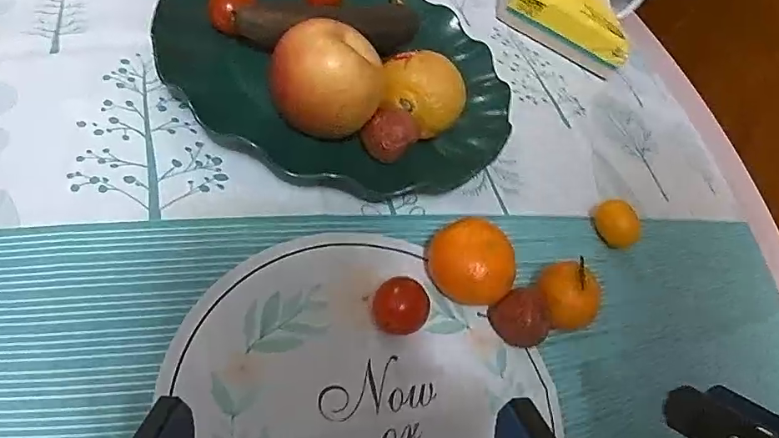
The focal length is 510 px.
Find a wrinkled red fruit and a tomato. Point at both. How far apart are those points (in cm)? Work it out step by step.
Wrinkled red fruit: at (519, 316), depth ≈ 24.5 cm
Tomato: at (400, 304), depth ≈ 22.9 cm
Offset across the image ≈ 6.3 cm
Depth offset = 24.5 − 22.9 = 1.6 cm
Total distance = √(offset across the image² + depth offset²) = √(6.3² + 1.6²) = 6.5 cm
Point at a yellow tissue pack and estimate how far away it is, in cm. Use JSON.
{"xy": [563, 14], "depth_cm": 41.0}
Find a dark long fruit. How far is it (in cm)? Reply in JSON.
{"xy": [386, 27], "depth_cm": 31.4}
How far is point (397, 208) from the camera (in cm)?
28.3
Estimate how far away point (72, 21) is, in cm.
28.2
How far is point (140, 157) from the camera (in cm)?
24.9
